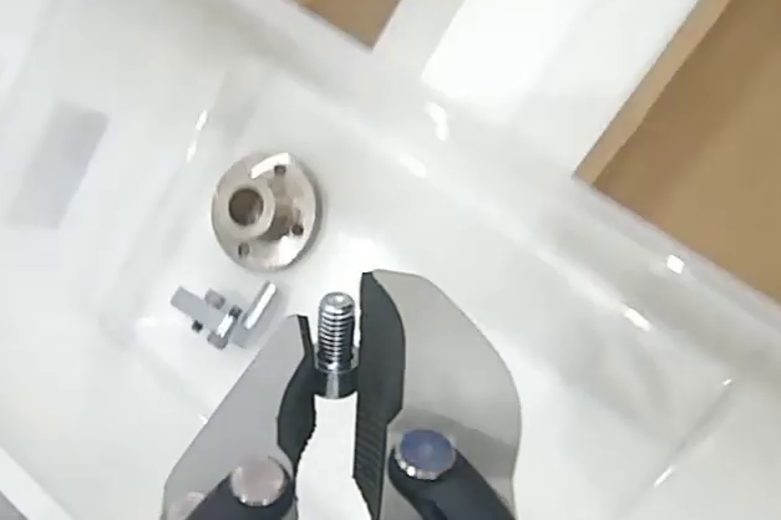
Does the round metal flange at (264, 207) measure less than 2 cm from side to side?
no

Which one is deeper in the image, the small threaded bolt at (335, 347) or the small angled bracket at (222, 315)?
the small angled bracket

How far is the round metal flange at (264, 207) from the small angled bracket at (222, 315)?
5.7 cm

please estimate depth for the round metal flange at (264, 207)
26.9 cm

